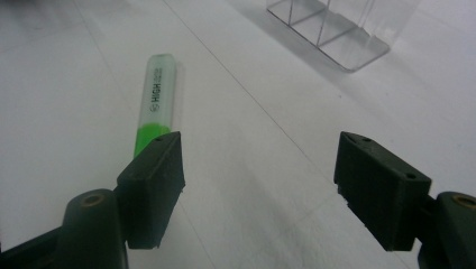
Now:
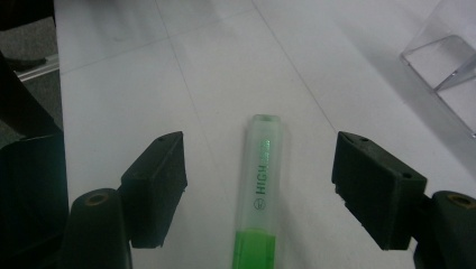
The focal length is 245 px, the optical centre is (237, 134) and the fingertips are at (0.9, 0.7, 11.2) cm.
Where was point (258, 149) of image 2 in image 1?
[153, 75]
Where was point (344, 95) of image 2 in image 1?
[225, 38]
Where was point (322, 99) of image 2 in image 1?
[209, 43]
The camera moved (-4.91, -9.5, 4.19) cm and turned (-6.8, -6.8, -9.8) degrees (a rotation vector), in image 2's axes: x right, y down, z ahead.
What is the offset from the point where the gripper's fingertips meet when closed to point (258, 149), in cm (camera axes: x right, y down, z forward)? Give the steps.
Match in image 1: (153, 75)
Lens distortion: small
Without the rotation = (153, 75) rotated by (6.8, 6.8, 9.8) degrees = (195, 34)
Disparity in y = 34 − 149 = -115 px
Pixels from centre = 34 − 134 = -100 px
Depth = (focal length × move down − pixels from centre × move ahead) / disparity = (245 × (-9.5) − (-100) × 4.19) / (-115) = (-2327.5 − (-419)) / (-115) = -1908.5 / (-115) = 16.6 cm
Right of the camera = (x − centre x) × depth / focal length = (258 − 237) × 16.6 / 245 = 1.4 cm
Down from the camera = (y − centre y) × depth / focal length = (149 − 134) × 16.6 / 245 = 1.0 cm
From the fingertips = (right, down, depth) − fingertips = (1.4, 1.0, 16.6) − (0.9, 0.7, 11.2) = (0.5, 0.3, 5.4) cm
If I closed now, would that point be between the fingertips? no
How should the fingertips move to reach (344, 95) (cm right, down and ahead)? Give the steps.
Match in image 1: (225, 38)
Lens distortion: small
Without the rotation = (225, 38) rotated by (6.8, 6.8, 9.8) degrees = (274, 4)
Disparity in y = 4 − 95 = -91 px
Pixels from centre = 4 − 134 = -130 px
Depth = (focal length × move down − pixels from centre × move ahead) / disparity = (245 × (-9.5) − (-130) × 4.19) / (-91) = (-2327.5 − (-544.7)) / (-91) = -1782.8 / (-91) = 19.6 cm
Right of the camera = (x − centre x) × depth / focal length = (344 − 237) × 19.6 / 245 = 8.6 cm
Down from the camera = (y − centre y) × depth / focal length = (95 − 134) × 19.6 / 245 = -3.1 cm
From the fingertips = (right, down, depth) − fingertips = (8.6, -3.1, 19.6) − (0.9, 0.7, 11.2) = (7.7, -3.8, 8.4) cm
If I closed now, would that point be between the fingertips? no
